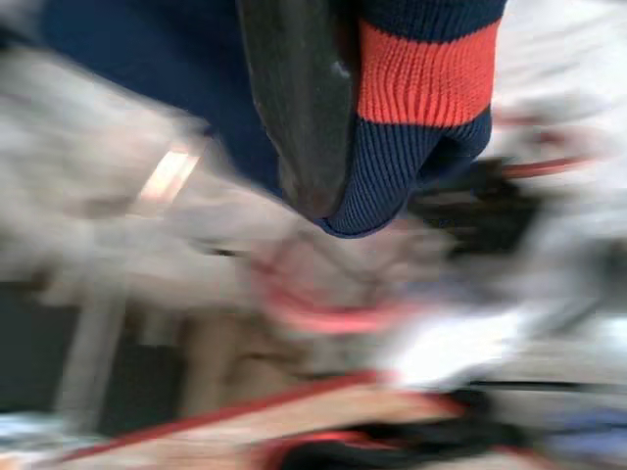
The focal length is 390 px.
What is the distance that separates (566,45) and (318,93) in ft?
3.31

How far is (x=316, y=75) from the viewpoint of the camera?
6.5 centimetres

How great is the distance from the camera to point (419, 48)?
2.28 inches

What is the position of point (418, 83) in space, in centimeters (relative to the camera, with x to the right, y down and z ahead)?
(1.7, -2.5, 6.0)

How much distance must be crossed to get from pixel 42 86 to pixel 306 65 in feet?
3.41

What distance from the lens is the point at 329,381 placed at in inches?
19.77

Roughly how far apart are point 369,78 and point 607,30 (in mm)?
1038

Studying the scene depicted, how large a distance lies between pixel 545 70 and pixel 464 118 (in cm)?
100.2

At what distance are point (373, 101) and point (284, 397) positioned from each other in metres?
0.53

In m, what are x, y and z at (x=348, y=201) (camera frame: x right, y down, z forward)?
(0.007, -0.008, 0.076)

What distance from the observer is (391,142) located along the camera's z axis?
0.06 metres

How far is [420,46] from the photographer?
58 millimetres

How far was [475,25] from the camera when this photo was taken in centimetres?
5.8

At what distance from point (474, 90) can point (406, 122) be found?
0.01 metres

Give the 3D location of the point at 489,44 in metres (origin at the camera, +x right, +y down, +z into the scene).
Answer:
(0.028, -0.032, 0.061)

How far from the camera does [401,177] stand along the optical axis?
0.221 ft

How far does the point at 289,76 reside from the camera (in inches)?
2.67

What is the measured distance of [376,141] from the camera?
64 millimetres
